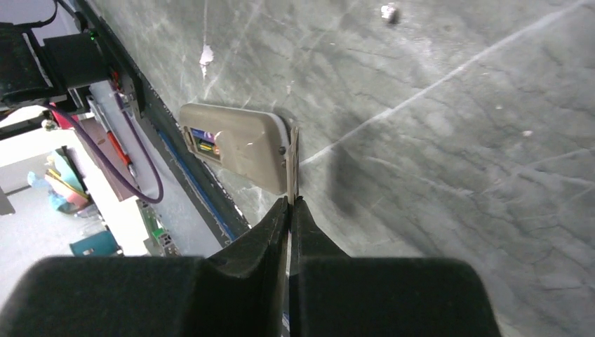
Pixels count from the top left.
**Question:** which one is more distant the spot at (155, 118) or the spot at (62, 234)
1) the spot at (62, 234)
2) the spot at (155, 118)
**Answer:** 1) the spot at (62, 234)

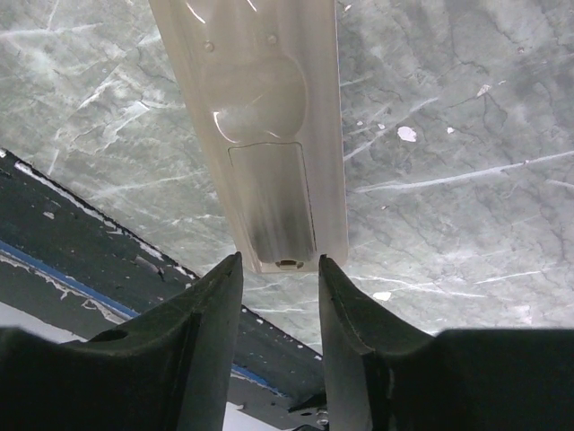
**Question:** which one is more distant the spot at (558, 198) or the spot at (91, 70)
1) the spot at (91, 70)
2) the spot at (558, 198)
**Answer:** 2) the spot at (558, 198)

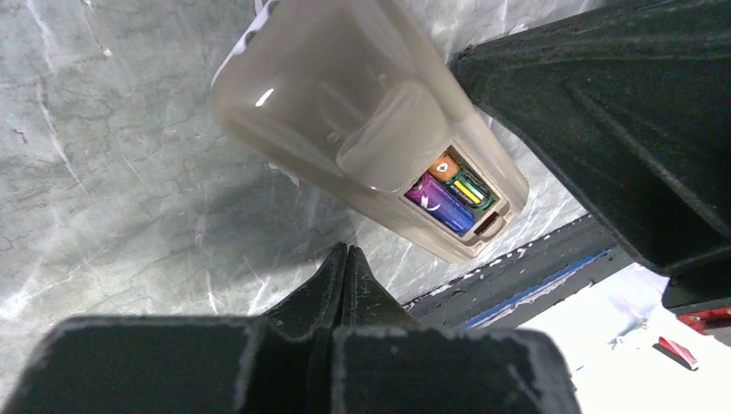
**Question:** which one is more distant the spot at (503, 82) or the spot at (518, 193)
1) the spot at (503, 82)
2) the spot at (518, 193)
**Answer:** 2) the spot at (518, 193)

